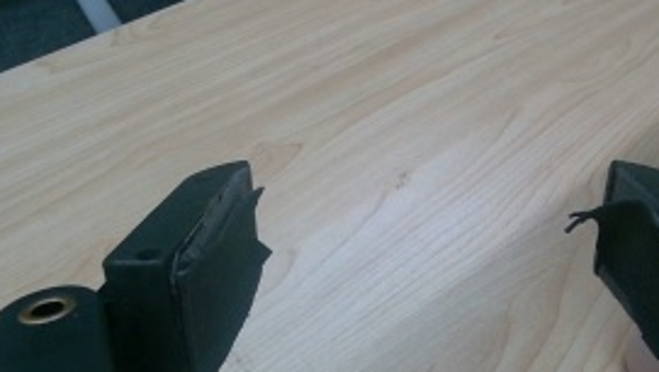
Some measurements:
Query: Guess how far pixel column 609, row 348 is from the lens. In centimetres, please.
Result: 24.3 cm
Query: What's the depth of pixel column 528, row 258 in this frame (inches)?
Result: 10.9 in
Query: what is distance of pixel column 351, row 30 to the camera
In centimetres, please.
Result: 40.4 cm
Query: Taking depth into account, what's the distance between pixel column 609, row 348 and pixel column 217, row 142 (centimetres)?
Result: 25.5 cm
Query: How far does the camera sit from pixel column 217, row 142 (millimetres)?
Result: 345 mm
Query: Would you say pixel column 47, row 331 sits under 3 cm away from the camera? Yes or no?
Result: no
